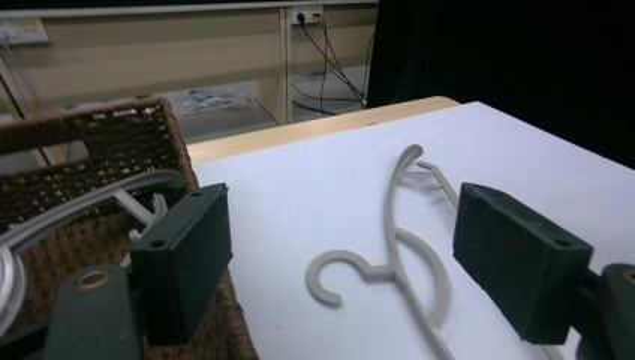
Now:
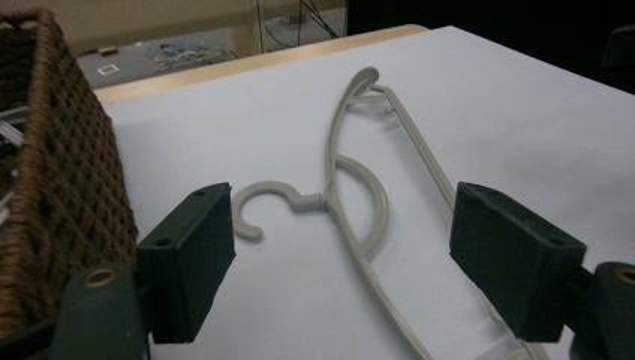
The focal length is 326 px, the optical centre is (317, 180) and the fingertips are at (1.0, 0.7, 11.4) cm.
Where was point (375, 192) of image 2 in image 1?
[434, 265]
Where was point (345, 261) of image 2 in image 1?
[417, 330]
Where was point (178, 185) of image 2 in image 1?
[260, 248]
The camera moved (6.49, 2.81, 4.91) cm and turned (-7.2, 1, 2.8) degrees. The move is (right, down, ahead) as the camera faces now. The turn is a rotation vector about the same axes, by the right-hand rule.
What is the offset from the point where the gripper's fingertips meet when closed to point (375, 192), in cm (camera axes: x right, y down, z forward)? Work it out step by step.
Match in image 1: (434, 265)
Lens distortion: small
Without the rotation = (434, 265) rotated by (7.2, -1, -2.8) degrees = (428, 217)
Disparity in x = 428 - 375 = 53 px
Pixels from centre = 428 - 317 = 111 px
Depth = (focal length × move right - pixels from centre × move ahead) / disparity = (326 × 6.49 - 111 × 4.91) / 53 = (2115.74 - 545.01) / 53 = 1570.73 / 53 = 29.6 cm
Right of the camera = (x - centre x) × depth / focal length = (375 - 317) × 29.6 / 326 = 5.3 cm
Down from the camera = (y - centre y) × depth / focal length = (192 - 180) × 29.6 / 326 = 1.1 cm
Offset = (right, down, depth) - fingertips = (5.3, 1.1, 29.6) - (1.0, 0.7, 11.4) = (4.3, 0.4, 18.2) cm
Would the fingertips close on that exact spot? no
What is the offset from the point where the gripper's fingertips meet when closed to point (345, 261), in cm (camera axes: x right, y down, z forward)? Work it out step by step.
Match in image 1: (417, 330)
Lens distortion: small
Without the rotation = (417, 330) rotated by (7.2, -1, -2.8) degrees = (412, 278)
Disparity in x = 412 - 345 = 67 px
Pixels from centre = 412 - 317 = 95 px
Depth = (focal length × move right - pixels from centre × move ahead) / disparity = (326 × 6.49 - 95 × 4.91) / 67 = (2115.74 - 466.45) / 67 = 1649.29 / 67 = 24.6 cm
Right of the camera = (x - centre x) × depth / focal length = (345 - 317) × 24.6 / 326 = 2.1 cm
Down from the camera = (y - centre y) × depth / focal length = (261 - 180) × 24.6 / 326 = 6.1 cm
Offset = (right, down, depth) - fingertips = (2.1, 6.1, 24.6) - (1.0, 0.7, 11.4) = (1.1, 5.4, 13.2) cm
Would the fingertips close on that exact spot? no
